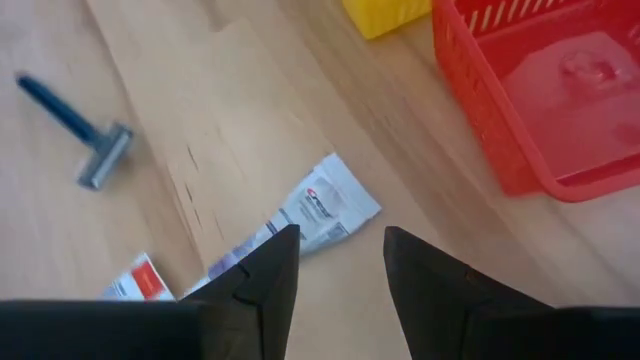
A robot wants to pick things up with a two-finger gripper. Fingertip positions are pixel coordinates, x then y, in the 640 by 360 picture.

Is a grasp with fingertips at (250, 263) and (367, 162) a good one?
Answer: No

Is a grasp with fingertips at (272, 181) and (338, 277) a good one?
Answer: Yes

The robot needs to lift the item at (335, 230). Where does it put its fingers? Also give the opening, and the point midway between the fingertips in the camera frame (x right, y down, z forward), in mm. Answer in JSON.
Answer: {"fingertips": [[281, 156], [345, 282]], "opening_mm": 72, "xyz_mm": [-3, 16, 162]}

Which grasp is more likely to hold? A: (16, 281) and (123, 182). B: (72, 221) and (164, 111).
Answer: B

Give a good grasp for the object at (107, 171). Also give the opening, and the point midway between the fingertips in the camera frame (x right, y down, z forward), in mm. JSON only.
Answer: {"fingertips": [[84, 206], [143, 118]], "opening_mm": 61, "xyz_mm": [-121, -13, 193]}

